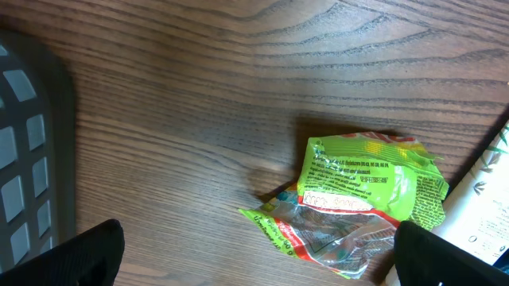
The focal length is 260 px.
fingertip plane to the green packet located at [370, 174] = 2.5 inches
sideways move to the green packet located at [370, 174] = Right: 2.8 inches
